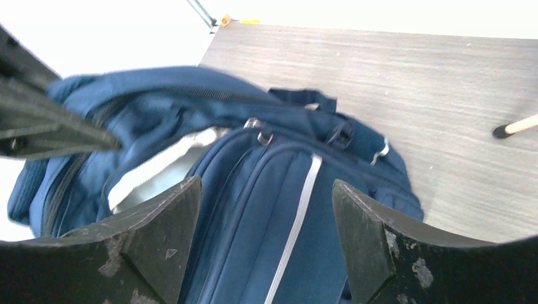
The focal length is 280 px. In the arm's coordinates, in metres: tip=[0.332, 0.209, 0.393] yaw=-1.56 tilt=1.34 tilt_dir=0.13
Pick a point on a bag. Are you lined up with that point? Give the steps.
Bag: at (266, 259)
Where the gripper would land if it went straight down: (310, 212)
Error right in the picture: about -0.031 m
Error up in the picture: about -0.035 m
Picture right, in the arm's axes = (cos(yaw), sin(yaw)) = (cos(-1.56), sin(-1.56)) = (0.011, -1.000)
Picture up, in the arm's axes = (-sin(yaw), cos(yaw)) = (1.000, 0.011)
Move = error right * picture right + error up * picture up = -0.031 * (0.011, -1.000) + (-0.035) * (1.000, 0.011) = (-0.035, 0.031) m
New position = tip + move = (0.332, 0.209) + (-0.035, 0.031) = (0.297, 0.240) m
Distance to move = sqrt((-0.035)^2 + 0.031^2) = 0.047 m
Lined up (within 0.02 m)? 0.047 >= 0.02, so no
